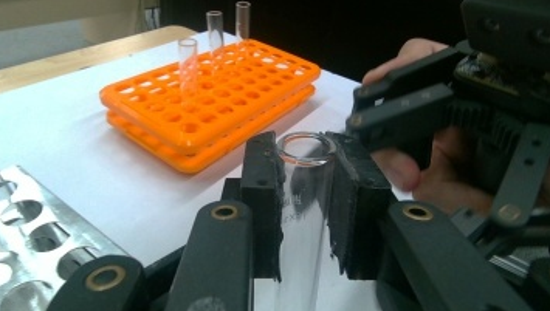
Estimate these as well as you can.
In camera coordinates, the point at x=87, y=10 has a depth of 1.537 meters.
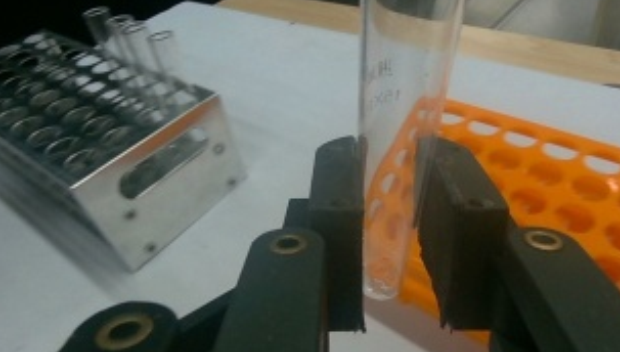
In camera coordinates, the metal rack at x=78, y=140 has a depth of 0.275 meters.
